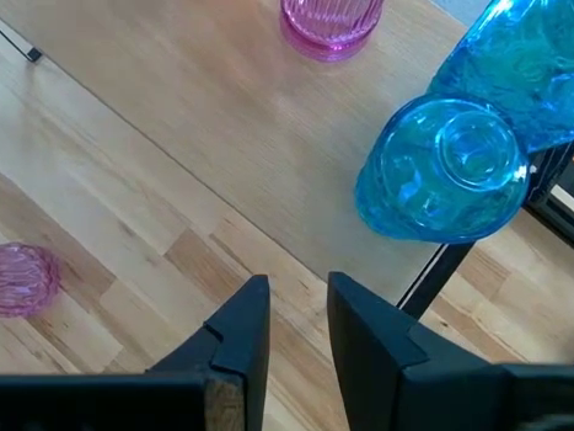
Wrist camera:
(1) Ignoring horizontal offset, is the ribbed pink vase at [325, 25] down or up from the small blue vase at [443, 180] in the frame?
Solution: up
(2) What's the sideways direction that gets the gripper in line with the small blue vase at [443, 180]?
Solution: right
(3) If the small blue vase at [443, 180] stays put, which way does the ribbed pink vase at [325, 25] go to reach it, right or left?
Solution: right
